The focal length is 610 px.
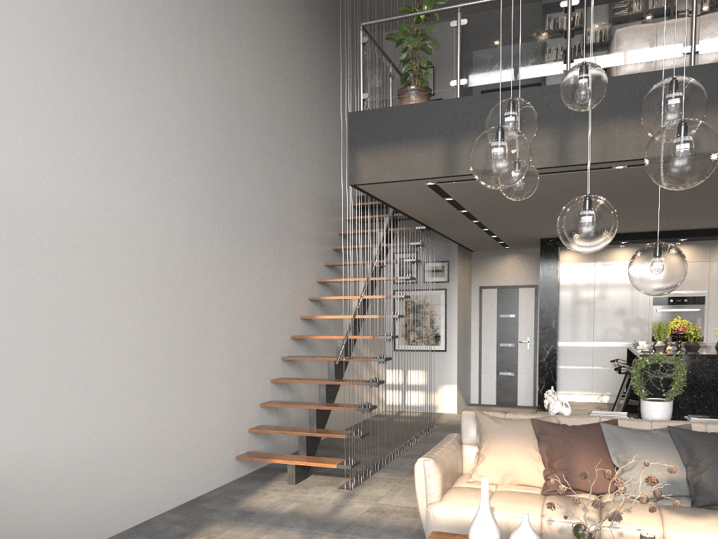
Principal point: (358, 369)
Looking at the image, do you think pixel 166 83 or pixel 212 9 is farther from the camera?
pixel 212 9

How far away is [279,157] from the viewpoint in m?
6.52

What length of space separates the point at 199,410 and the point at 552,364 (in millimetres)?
5608

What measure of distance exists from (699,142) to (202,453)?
4.38m

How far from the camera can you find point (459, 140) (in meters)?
4.86

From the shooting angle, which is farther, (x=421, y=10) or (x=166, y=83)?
(x=421, y=10)

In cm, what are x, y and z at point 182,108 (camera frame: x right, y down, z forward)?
(-143, -211, 497)

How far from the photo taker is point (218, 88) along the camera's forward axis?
17.8 ft

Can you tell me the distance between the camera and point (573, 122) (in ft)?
15.0

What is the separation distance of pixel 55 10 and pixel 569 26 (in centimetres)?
355

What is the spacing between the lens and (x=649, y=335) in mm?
8786

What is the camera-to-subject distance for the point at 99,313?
4.17 m

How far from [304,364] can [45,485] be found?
3.74 meters

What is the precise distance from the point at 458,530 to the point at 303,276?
13.6 ft

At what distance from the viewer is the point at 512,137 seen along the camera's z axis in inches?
89.9

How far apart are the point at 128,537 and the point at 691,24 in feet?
17.6

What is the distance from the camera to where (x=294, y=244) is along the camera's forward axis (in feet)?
22.6

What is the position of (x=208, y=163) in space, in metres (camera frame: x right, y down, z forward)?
(-1.30, -1.79, 5.32)

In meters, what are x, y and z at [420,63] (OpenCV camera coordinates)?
(0.50, -2.49, 5.00)

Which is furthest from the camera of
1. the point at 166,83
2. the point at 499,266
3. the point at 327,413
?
the point at 499,266

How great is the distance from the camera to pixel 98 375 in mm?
4178

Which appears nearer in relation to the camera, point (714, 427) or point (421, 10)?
point (714, 427)

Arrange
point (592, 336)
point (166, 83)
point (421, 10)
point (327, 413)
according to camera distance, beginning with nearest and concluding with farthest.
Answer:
1. point (166, 83)
2. point (421, 10)
3. point (327, 413)
4. point (592, 336)
